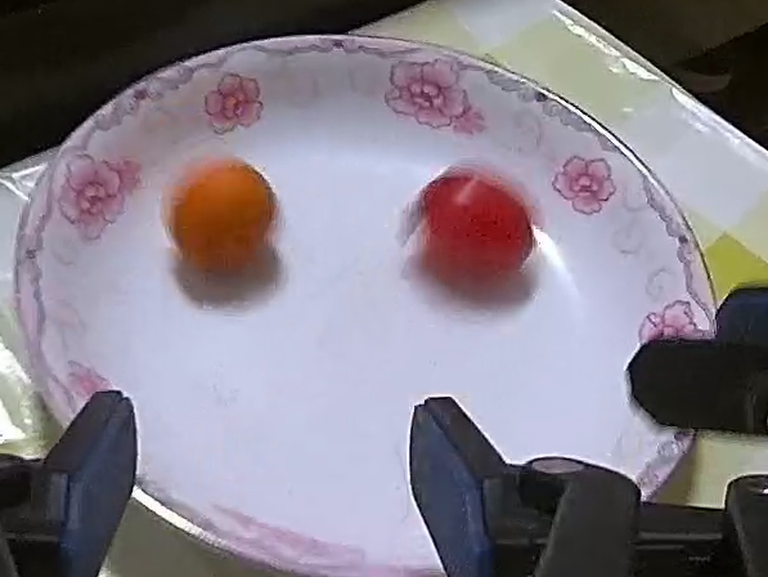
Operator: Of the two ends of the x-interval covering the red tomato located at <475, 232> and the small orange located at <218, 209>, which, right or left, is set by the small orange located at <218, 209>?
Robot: left
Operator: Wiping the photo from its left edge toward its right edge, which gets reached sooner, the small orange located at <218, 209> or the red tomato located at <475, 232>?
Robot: the small orange
